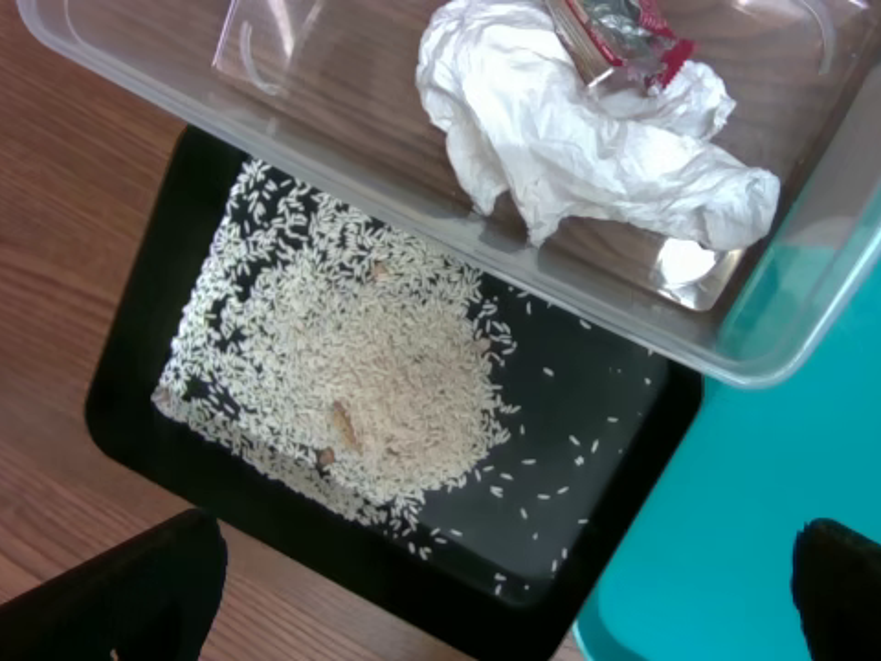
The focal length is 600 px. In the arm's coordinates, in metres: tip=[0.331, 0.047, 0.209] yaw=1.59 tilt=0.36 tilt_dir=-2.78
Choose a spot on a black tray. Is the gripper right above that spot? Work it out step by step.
Black tray: pixel (512, 625)
Going straight down, the gripper lands at: (562, 349)
Gap right in the picture ≈ -0.023 m
Gap up in the picture ≈ -0.151 m
Picture right, in the arm's axes = (cos(yaw), sin(yaw)) = (cos(1.59), sin(1.59)) = (-0.019, 1.000)
Picture up, in the arm's axes = (-sin(yaw), cos(yaw)) = (-1.000, -0.019)
Move = gap right * picture right + gap up * picture up = -0.023 * (-0.019, 1.000) + (-0.151) * (-1.000, -0.019) = (0.151, -0.020) m
Goal = tip + move = (0.331, 0.047) + (0.151, -0.020) = (0.482, 0.027) m
Length of the move = sqrt(0.151^2 + (-0.020)^2) = 0.152 m
Lined up (within 0.02 m)? 0.152 >= 0.02, so no
